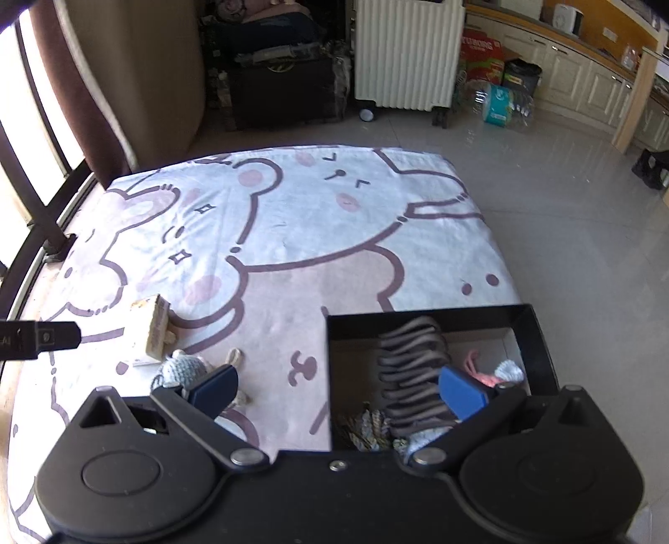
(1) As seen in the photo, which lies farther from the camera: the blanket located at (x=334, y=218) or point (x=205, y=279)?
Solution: The blanket located at (x=334, y=218).
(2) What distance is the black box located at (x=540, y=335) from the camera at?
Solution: Looks like 9.6 inches.
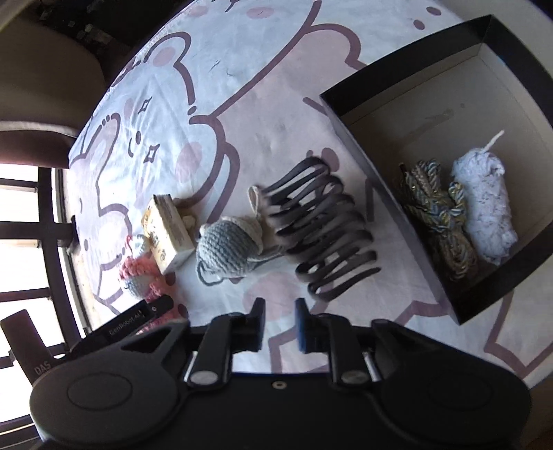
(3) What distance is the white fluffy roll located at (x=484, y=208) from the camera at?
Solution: Looks like 5.5 inches.
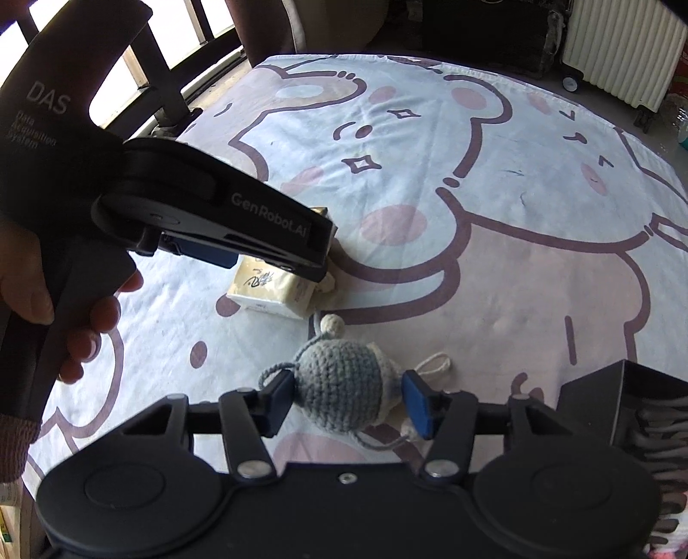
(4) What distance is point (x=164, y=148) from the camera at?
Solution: Looks like 2.7 inches.
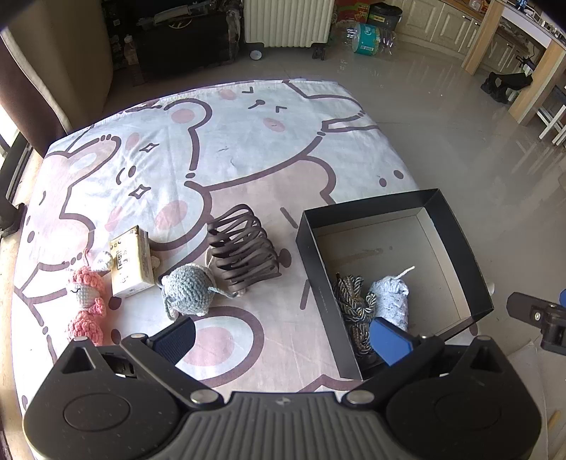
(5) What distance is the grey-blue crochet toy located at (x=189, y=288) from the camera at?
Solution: Looks like 9.7 inches.
